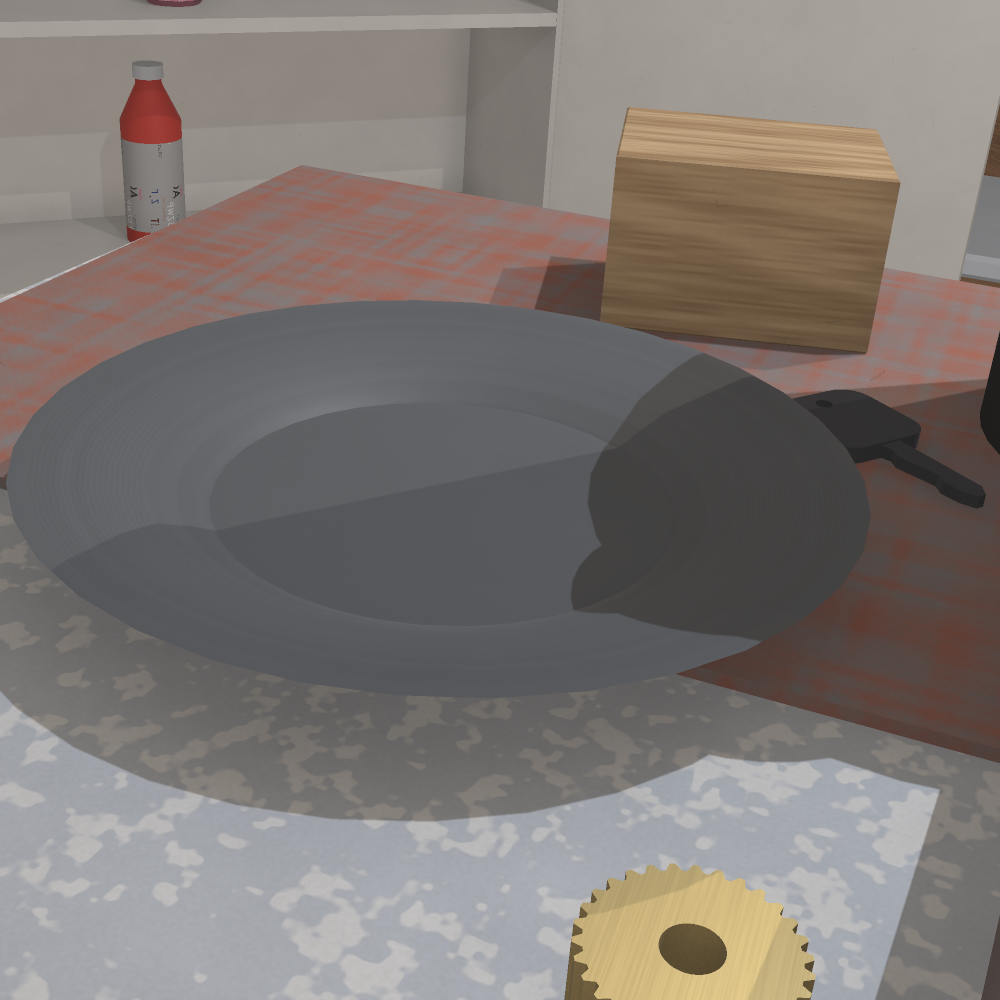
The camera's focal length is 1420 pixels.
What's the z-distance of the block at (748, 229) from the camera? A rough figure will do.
~34cm.
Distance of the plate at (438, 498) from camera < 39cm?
Yes.
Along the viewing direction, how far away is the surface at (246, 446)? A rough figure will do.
~28cm.
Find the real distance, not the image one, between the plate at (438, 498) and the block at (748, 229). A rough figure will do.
~12cm.
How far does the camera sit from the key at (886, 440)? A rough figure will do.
~30cm.
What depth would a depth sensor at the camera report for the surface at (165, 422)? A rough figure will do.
~27cm.
